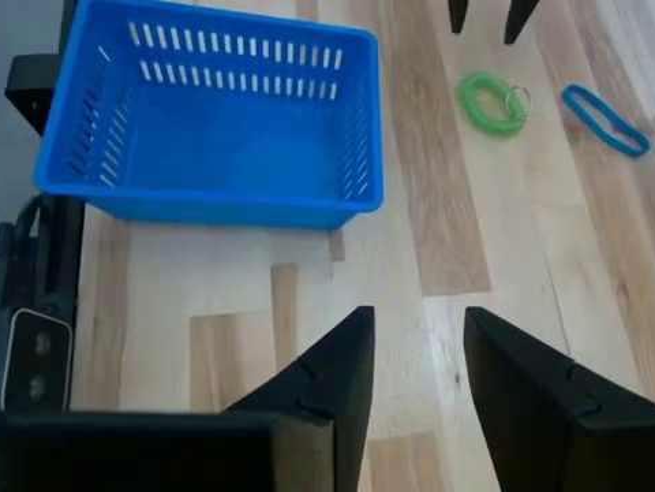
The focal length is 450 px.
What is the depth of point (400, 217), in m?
0.28
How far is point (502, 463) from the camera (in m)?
0.08
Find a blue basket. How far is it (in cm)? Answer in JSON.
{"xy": [212, 129], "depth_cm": 27.6}
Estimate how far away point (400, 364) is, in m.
0.25
